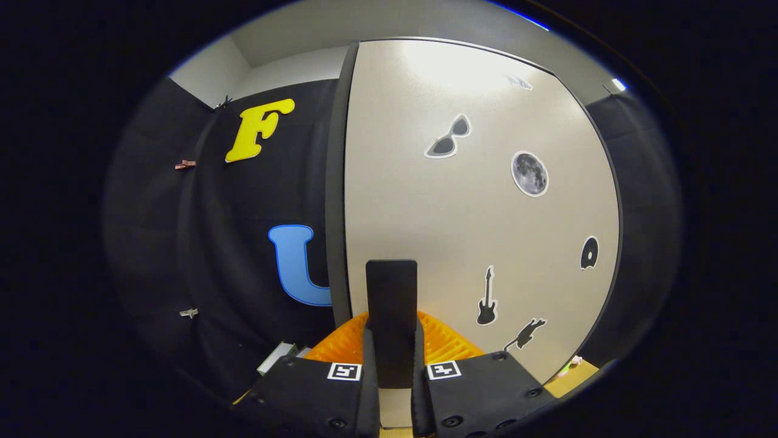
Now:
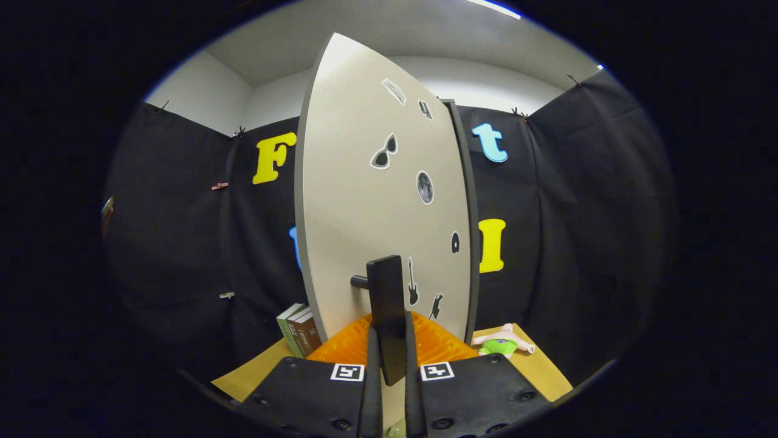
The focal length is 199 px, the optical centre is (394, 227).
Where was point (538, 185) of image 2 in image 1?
hidden
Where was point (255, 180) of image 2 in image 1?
[229, 157]
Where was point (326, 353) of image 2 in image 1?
on the gripper
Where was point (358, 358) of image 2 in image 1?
on the gripper
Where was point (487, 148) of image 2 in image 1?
hidden
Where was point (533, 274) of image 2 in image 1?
hidden
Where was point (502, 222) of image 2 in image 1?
hidden
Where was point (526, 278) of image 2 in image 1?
hidden
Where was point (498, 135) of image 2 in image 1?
hidden
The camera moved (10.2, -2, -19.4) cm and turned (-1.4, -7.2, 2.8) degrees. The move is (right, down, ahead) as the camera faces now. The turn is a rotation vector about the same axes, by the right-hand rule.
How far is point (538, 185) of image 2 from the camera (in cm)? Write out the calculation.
Same point in image 1: hidden, so can't triangulate
Depth by eye ≈ 82.8 cm
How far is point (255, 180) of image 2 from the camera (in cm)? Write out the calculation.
Same point in image 1: (229, 157)
Lens distortion: too large to triangulate
Depth by eye ≈ 79.0 cm
